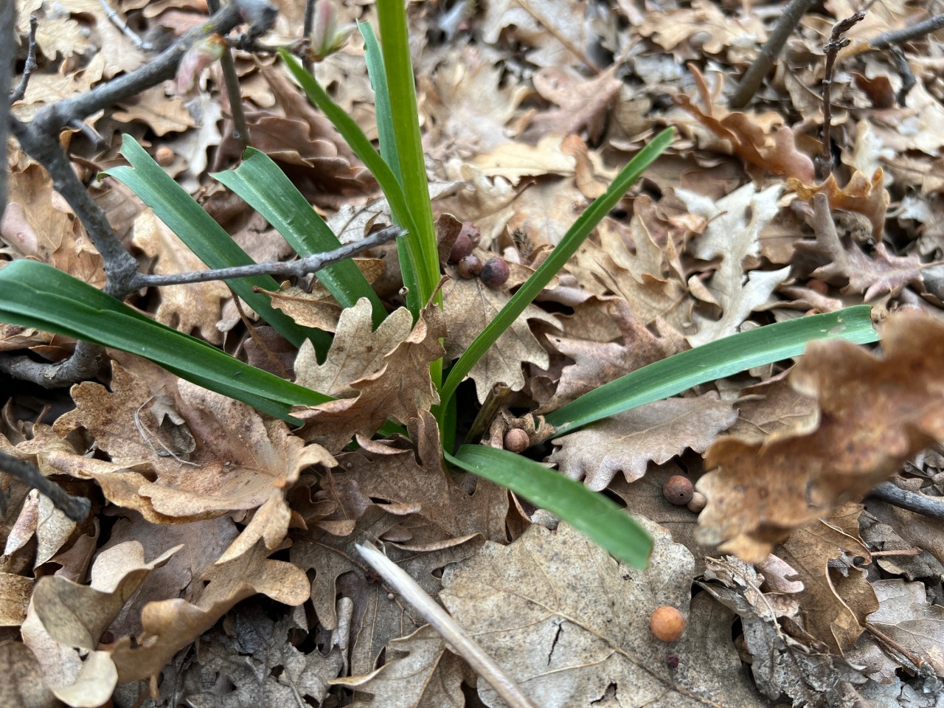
**Question:** Order the pale tan leaf at [641, 439] and the thin dark stick at [273, 265] by distance to the camera: which is closest?
**Answer:** The thin dark stick

**Question:** Depth to the strap-shaped green leaf at [712, 364], please. A rough figure will do. Write numbers in words.
**Answer:** Twenty-four centimetres

**Question:** If I'm looking through this camera, how far away is the dry brown oak leaf at [209, 470]? A rough figure will do. Write numbers in words.
**Answer:** Twenty-three centimetres

**Question:** Depth-wise, point [745, 266] or point [850, 553]: which comes first?
**Answer:** Point [850, 553]

**Question:** Please report the distance between the lens and point [457, 529]. A rough figure will do. Write numbers in words.
**Answer:** Twenty-three centimetres

**Question:** Could you estimate how far point [218, 574] is from the camera? A rough figure will do. Write numbers in words.
**Answer:** Twenty-two centimetres

